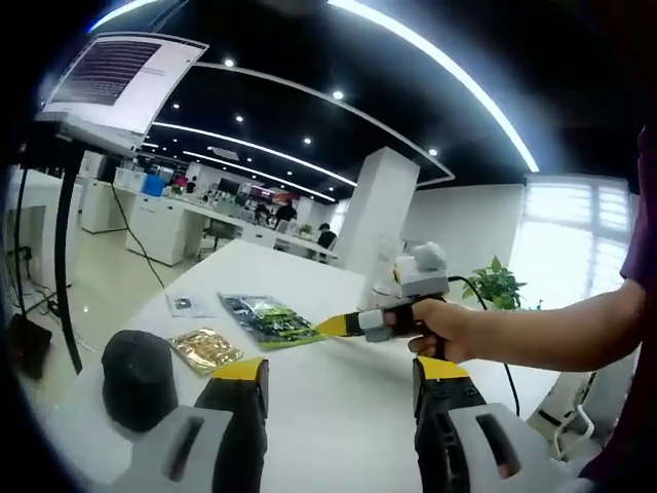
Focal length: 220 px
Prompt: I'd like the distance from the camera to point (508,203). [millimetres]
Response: 2169

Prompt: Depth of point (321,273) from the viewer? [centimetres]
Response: 86.8

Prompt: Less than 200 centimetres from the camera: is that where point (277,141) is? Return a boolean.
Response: False

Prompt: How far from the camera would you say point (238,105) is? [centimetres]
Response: 274.2

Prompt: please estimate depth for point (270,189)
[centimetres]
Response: 513.1

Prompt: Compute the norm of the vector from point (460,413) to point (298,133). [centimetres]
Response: 418.7

